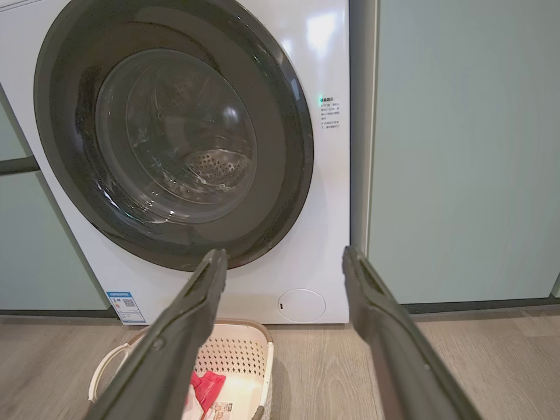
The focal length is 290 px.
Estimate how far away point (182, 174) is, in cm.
55.3
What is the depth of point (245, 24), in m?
0.38
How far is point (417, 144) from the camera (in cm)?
47.5
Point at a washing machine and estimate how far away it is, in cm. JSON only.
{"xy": [177, 95], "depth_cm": 47.6}
